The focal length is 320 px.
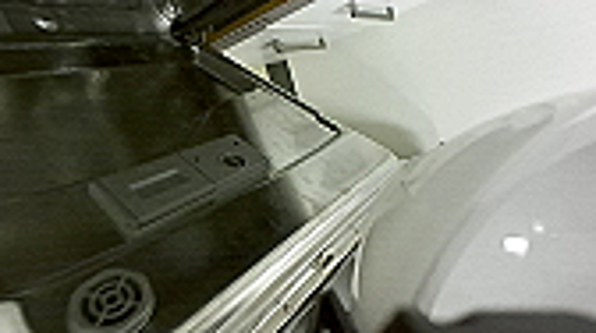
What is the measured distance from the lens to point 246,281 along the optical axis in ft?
0.894

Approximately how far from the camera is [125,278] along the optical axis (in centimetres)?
23.4

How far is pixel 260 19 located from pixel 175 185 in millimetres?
465

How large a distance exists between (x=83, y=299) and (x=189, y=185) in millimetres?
148

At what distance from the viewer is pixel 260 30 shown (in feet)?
2.310

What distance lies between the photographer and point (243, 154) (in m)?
0.418

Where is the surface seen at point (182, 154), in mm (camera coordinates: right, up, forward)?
(-137, 15, 382)

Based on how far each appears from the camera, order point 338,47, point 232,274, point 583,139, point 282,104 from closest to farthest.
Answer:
point 583,139
point 232,274
point 282,104
point 338,47

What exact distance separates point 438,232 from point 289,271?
0.507 feet

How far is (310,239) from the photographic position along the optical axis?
0.340 metres

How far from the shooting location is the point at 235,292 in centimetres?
26.2

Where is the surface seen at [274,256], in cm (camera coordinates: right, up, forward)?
(-2.2, -8.5, 30.2)

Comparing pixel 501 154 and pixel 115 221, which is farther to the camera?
pixel 115 221

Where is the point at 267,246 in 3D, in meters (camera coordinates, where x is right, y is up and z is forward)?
(-0.029, -0.076, 0.308)

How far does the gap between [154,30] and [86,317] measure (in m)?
0.734

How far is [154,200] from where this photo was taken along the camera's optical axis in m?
0.318

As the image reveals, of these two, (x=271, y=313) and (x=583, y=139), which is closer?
(x=583, y=139)

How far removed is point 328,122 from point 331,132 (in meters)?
0.024

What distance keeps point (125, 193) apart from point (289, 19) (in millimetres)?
535

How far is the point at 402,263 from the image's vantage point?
22.8cm

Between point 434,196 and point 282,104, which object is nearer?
point 434,196

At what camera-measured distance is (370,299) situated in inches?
9.44

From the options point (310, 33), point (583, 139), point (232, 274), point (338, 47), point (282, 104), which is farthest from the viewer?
point (338, 47)
